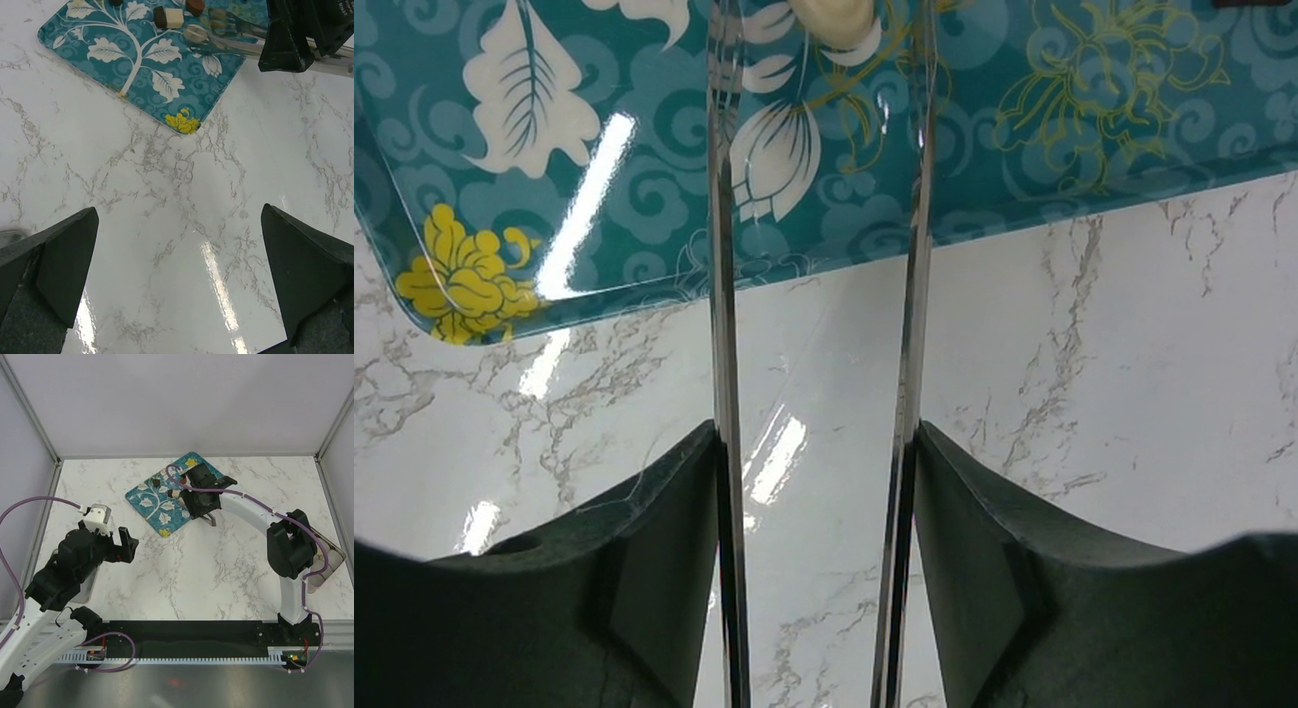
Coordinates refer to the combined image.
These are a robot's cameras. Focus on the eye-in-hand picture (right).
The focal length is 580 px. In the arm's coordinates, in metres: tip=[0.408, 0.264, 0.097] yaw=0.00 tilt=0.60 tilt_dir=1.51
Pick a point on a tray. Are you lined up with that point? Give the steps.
Tray: pixel (1123, 160)
Going straight down, the gripper lands at: (810, 353)
Error right in the picture: about 0.113 m
Error up in the picture: about 0.072 m
Picture right, in the arm's axes = (cos(yaw), sin(yaw)) = (cos(0.00), sin(0.00)) = (1.000, 0.000)
Picture up, in the arm's axes = (-sin(yaw), cos(yaw)) = (0.000, 1.000)
Move = error right * picture right + error up * picture up = 0.113 * (1.000, 0.000) + 0.072 * (0.000, 1.000) = (0.113, 0.072) m
Goal = tip + move = (0.408, 0.264) + (0.113, 0.072) = (0.521, 0.336) m
Distance to move = sqrt(0.113^2 + 0.072^2) = 0.134 m
Lined up (within 0.02 m)? 0.134 >= 0.02, so no
